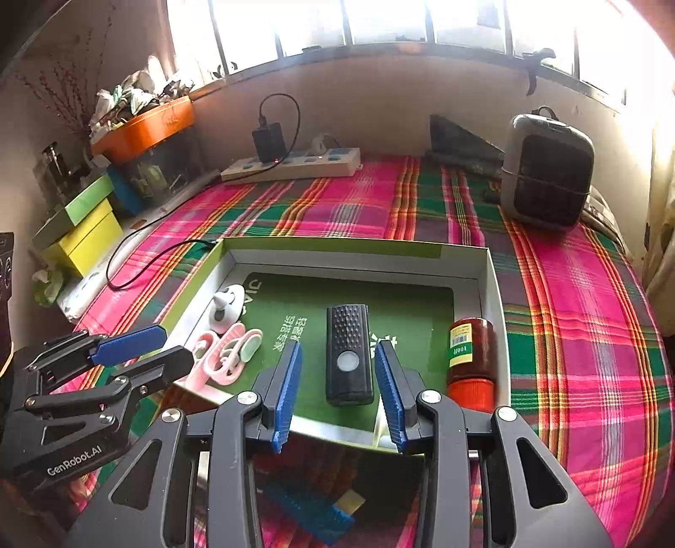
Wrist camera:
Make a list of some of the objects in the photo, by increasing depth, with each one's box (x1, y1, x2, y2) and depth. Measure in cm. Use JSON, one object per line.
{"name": "black rectangular device", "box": [326, 304, 374, 406], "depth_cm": 14.2}
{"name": "green white cardboard box", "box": [162, 237, 510, 449], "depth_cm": 19.8}
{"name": "white power strip", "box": [221, 148, 361, 184], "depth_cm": 37.2}
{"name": "black power adapter", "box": [252, 114, 286, 164], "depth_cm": 39.9}

